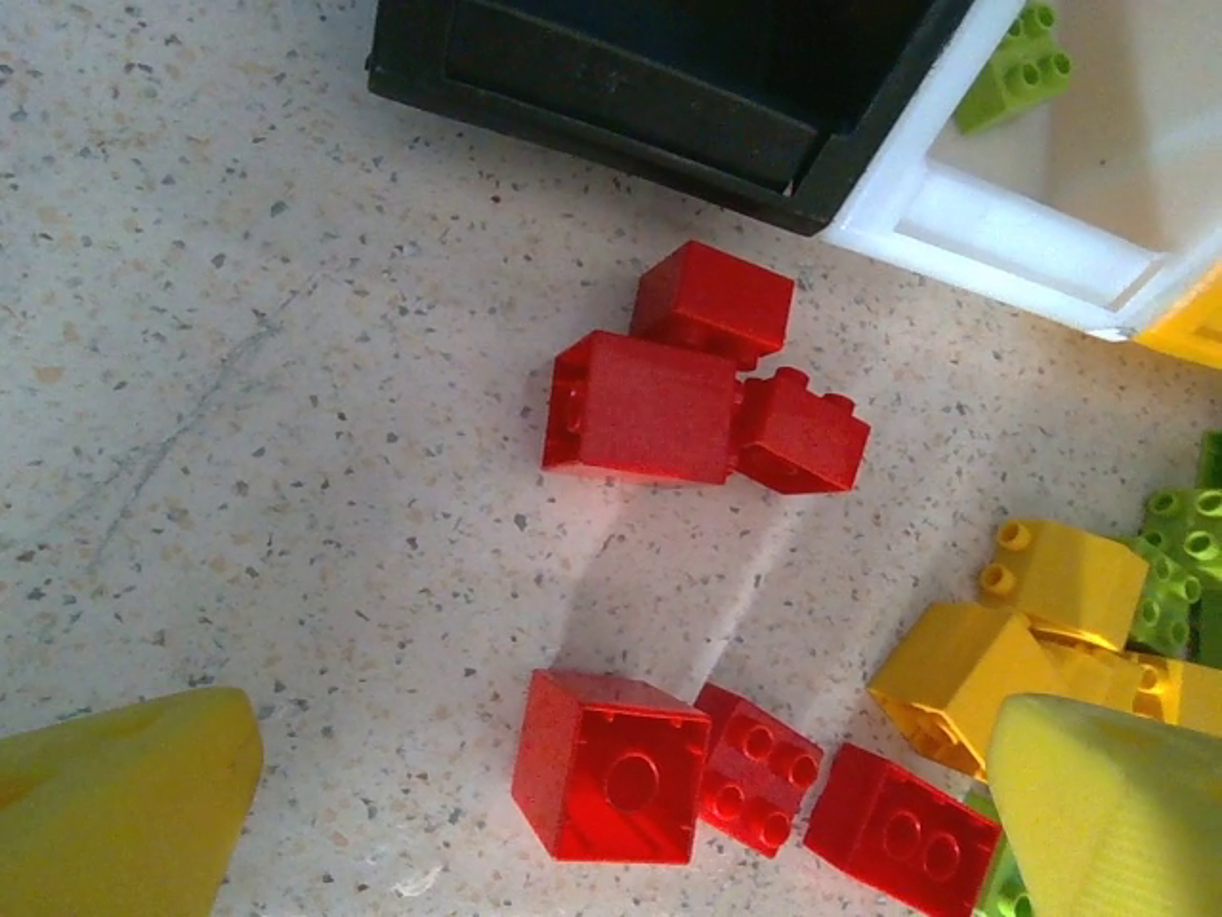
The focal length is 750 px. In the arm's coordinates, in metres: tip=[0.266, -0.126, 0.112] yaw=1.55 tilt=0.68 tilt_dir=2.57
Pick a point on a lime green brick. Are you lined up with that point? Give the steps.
Lime green brick: at (1028, 67)
Spot straight below the gripper: (463, 628)
Offset right in the picture ≈ 0.174 m
Offset up in the picture ≈ 0.176 m
Picture right, in the arm's axes = (cos(yaw), sin(yaw)) = (cos(1.55), sin(1.55)) = (0.021, 1.000)
Picture up, in the arm's axes = (-sin(yaw), cos(yaw)) = (-1.000, 0.021)
Move = offset right × picture right + offset up × picture up = 0.174 × (0.021, 1.000) + 0.176 × (-1.000, 0.021) = (-0.172, 0.178) m
Goal = tip + move = (0.266, -0.126) + (-0.172, 0.178) = (0.094, 0.052) m
Length of the move = √((-0.172)² + 0.178²) = 0.248 m
Lined up (within 0.02 m)? 0.248 ≥ 0.02, so no
